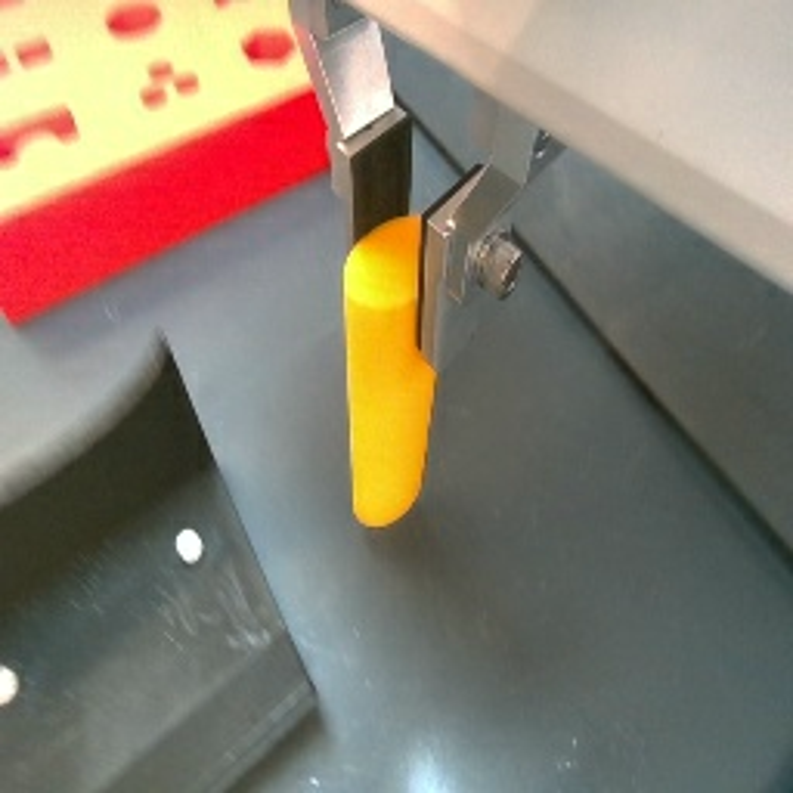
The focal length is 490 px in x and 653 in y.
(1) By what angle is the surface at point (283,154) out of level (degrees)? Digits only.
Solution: 89
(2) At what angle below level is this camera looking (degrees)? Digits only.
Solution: 56
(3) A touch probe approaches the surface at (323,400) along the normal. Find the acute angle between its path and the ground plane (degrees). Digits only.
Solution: 90
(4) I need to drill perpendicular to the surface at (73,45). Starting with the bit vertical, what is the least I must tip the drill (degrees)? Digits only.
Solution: 1
